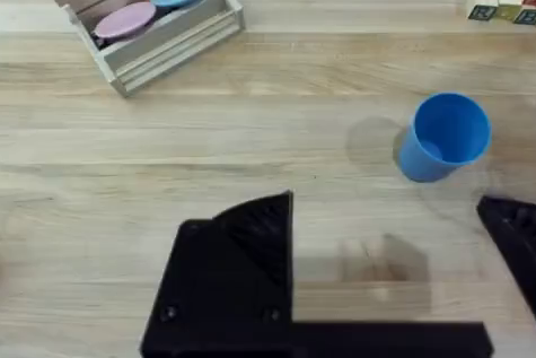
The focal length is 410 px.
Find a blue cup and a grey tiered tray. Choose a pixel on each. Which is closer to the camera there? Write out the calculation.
Blue cup: pixel (446, 138), depth ~ 47.5 cm
Grey tiered tray: pixel (151, 22), depth ~ 56.2 cm
Comparison: 47.5 < 56.2
Closer to the camera: blue cup
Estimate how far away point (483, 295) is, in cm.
45.1
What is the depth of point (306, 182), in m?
0.49
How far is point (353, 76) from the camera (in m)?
0.53
